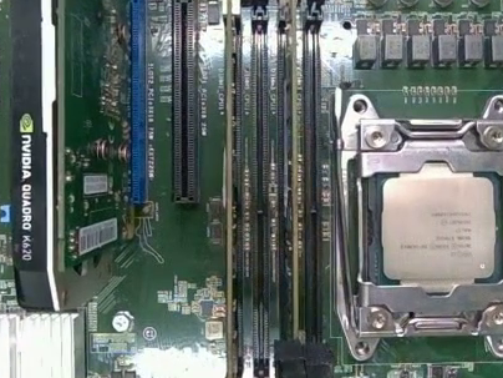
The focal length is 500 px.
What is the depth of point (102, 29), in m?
0.149
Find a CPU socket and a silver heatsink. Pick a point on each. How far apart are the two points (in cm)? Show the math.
CPU socket: at (435, 260), depth ≈ 18.7 cm
Silver heatsink: at (19, 363), depth ≈ 18.0 cm
Difference across the image ≈ 15.9 cm
Depth difference = 18.7 − 18.0 = 0.7 cm
Distance = √(difference across the image² + depth difference²) = √(15.9² + 0.7²) = 15.9 cm
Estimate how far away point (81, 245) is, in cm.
13.1
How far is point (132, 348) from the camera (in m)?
0.191
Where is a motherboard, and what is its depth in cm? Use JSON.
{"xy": [211, 116], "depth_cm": 19.2}
